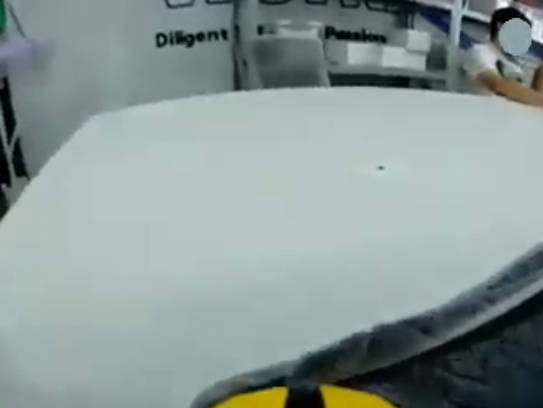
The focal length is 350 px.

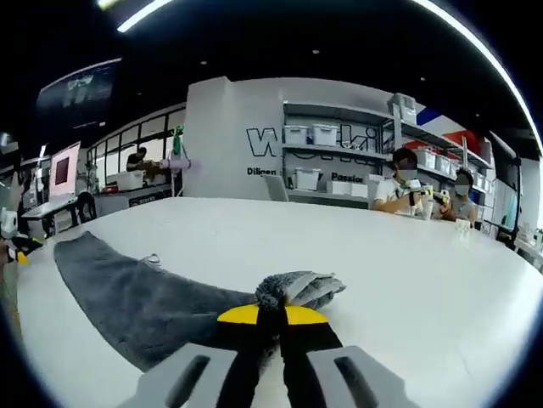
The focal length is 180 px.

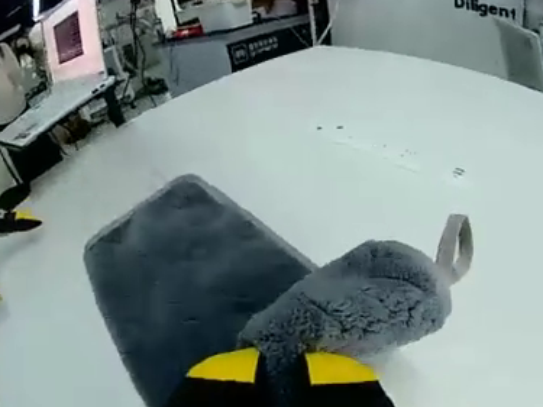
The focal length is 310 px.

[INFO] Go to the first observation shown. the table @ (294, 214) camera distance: 32 cm.
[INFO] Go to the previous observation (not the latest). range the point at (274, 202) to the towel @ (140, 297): 92 cm.
